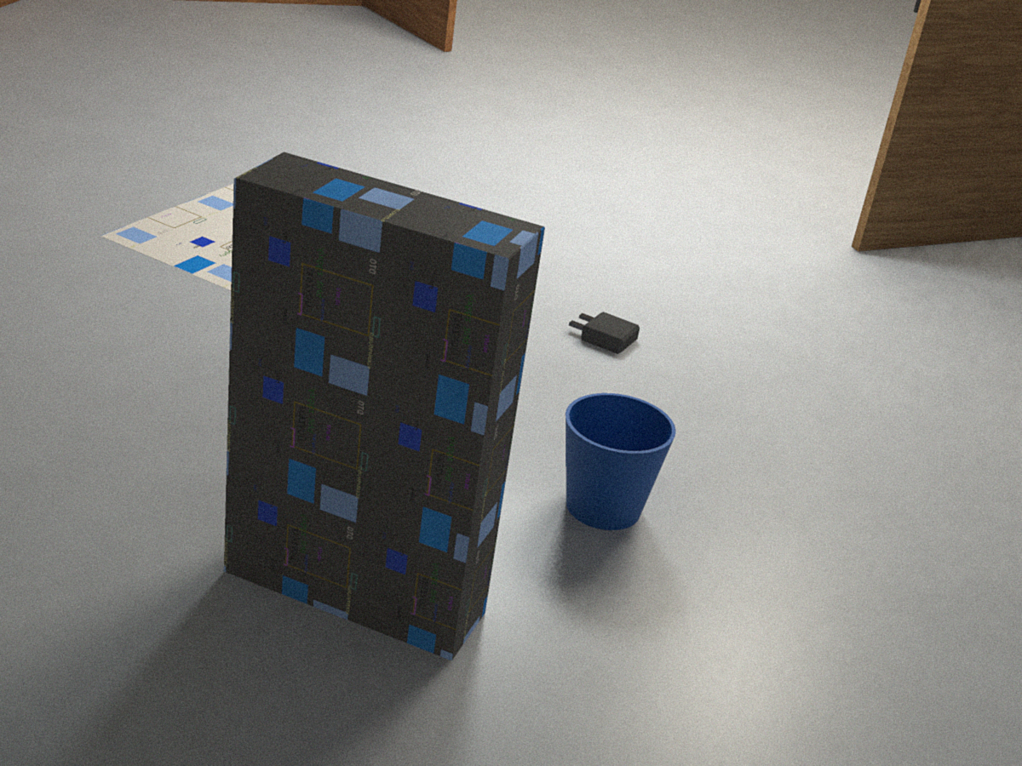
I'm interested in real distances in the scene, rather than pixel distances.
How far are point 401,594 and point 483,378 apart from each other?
18.7 cm

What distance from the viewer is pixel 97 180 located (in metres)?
1.508

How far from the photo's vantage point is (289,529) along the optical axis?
0.903 metres

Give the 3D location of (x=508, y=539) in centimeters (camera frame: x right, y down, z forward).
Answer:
(-0.2, 12.2, 102.5)

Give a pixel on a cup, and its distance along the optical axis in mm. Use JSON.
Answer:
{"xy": [608, 472], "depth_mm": 1013}

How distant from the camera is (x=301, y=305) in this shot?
2.678ft

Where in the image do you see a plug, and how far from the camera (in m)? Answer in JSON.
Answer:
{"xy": [607, 331], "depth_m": 1.310}

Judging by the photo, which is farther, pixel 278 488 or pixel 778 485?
pixel 778 485

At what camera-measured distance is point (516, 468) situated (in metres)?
1.111

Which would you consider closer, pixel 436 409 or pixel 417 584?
pixel 436 409

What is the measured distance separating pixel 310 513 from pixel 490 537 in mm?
122

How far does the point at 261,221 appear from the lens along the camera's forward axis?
80.1cm

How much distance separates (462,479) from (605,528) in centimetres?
25.4

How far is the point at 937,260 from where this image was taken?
1628 millimetres

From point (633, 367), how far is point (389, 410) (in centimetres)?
50.6

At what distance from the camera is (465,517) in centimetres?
83.9

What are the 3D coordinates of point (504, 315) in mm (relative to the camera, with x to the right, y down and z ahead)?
(-4, -40, 770)

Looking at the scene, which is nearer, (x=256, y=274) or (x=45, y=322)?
(x=256, y=274)

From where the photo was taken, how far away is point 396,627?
2.966ft
